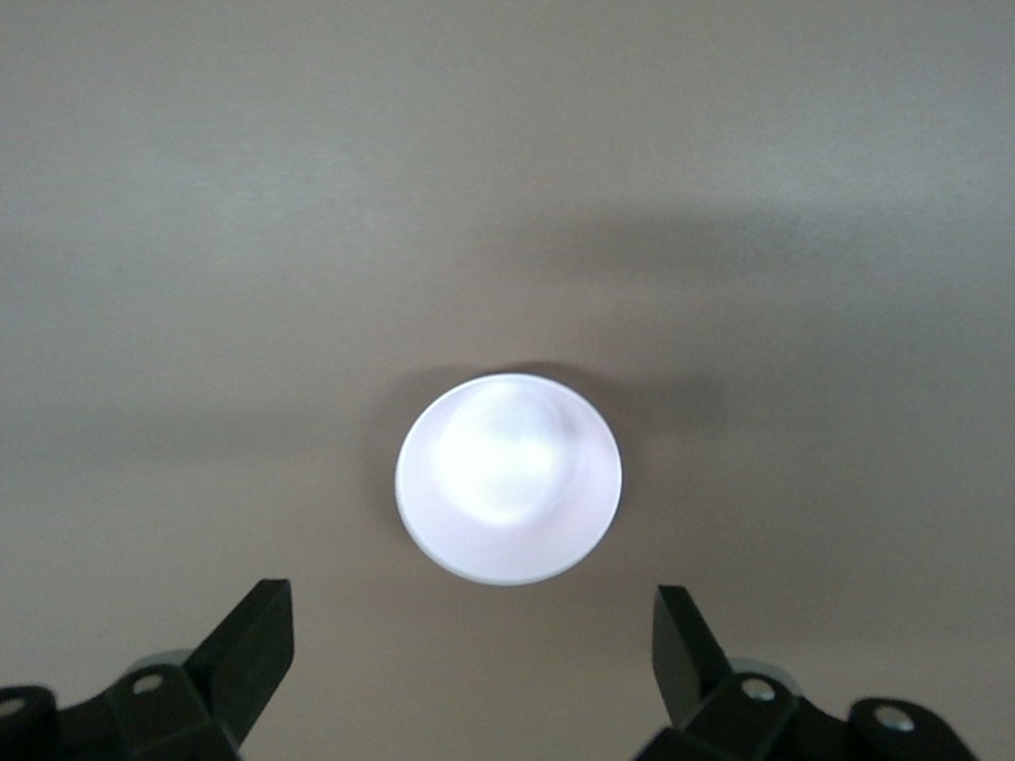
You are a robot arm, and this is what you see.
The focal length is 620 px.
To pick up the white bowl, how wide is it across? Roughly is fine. 12 centimetres
